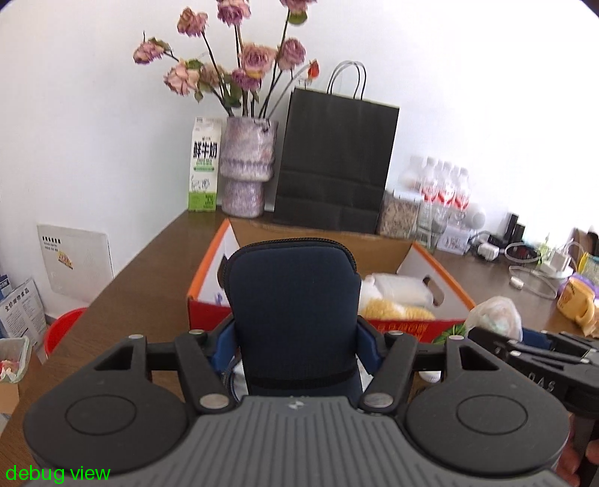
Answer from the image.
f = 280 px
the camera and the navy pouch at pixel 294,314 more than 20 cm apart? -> No
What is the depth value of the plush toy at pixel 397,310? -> Its depth is about 29.1 cm.
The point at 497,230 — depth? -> I'd estimate 80.5 cm.
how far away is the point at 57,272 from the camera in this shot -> I'd say 86.5 cm.
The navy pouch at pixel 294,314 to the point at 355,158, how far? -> Looks like 57.3 cm.
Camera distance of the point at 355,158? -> Its depth is about 61.8 cm.
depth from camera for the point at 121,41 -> 54.4 cm from the camera.
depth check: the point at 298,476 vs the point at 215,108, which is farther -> The point at 215,108 sits farther back.
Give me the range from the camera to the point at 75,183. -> I'd estimate 72.6 cm.
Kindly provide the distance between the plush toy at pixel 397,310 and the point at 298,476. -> approx 27.8 cm
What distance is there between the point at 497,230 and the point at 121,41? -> Roughly 140.0 cm.
